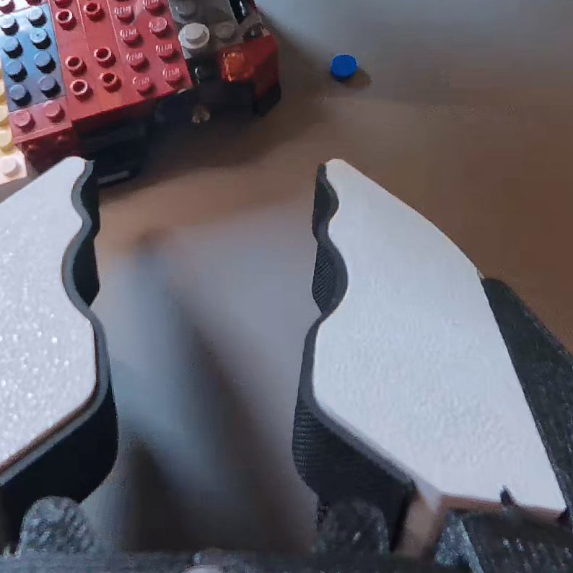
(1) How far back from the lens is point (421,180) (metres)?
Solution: 0.163 metres
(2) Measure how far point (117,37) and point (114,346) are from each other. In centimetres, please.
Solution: 8.2 centimetres
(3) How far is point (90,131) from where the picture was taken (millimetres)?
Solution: 144 millimetres
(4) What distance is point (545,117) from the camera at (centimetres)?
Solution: 16.7 centimetres
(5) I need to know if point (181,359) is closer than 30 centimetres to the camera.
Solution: Yes
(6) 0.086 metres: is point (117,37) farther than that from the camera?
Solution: Yes
